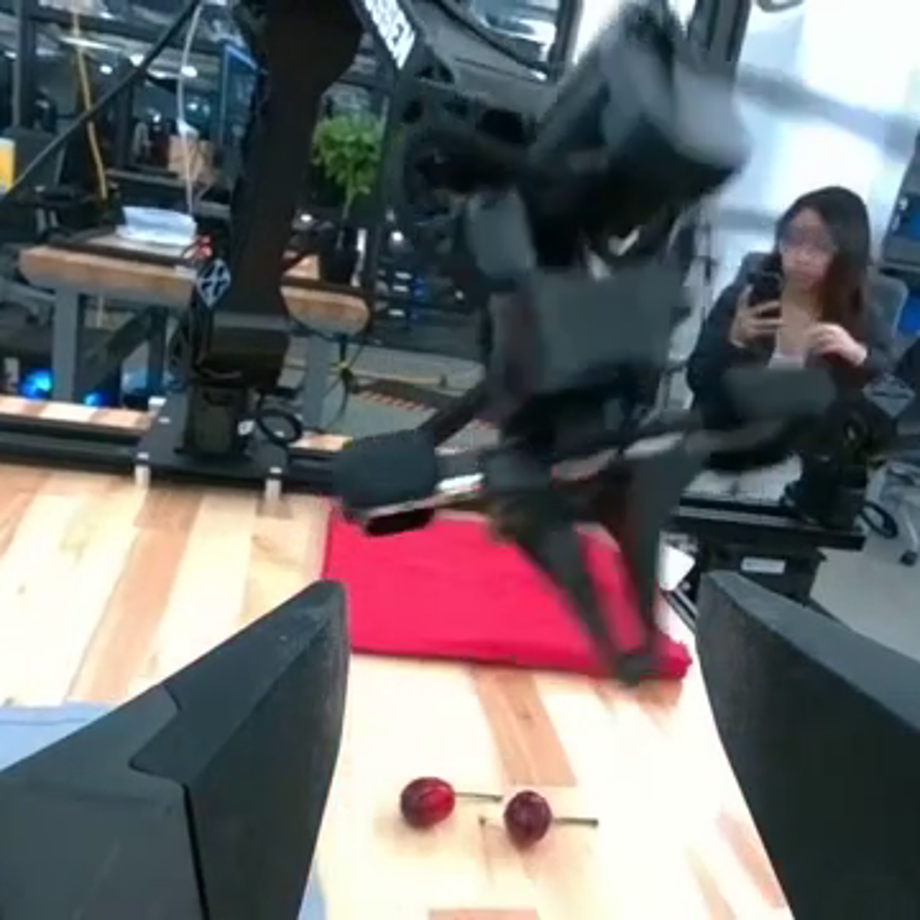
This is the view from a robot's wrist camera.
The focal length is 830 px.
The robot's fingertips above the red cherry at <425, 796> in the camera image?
yes
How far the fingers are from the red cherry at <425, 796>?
around 28.7cm
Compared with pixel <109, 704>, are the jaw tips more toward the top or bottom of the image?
top
